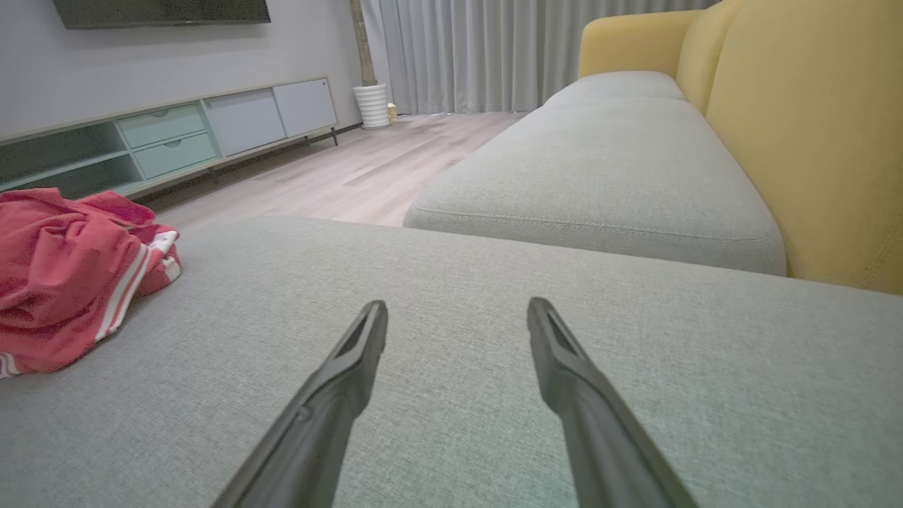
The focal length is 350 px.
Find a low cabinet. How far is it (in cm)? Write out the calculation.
Pixel: (176, 133)
Edge pixels: (158, 105), (174, 183)
Size in pixels = sqrt((174 - 158)^2 + (183 - 105)^2) = 80 px
True size ≈ 38.4 cm
Distance from the camera = focal length * true size / size in pixels = 350 * 38.4 / 80 = 168.0 cm
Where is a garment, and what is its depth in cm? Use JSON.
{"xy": [63, 275], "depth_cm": 25.6}
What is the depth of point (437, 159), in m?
2.166
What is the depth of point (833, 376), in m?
0.180
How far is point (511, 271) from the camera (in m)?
0.307
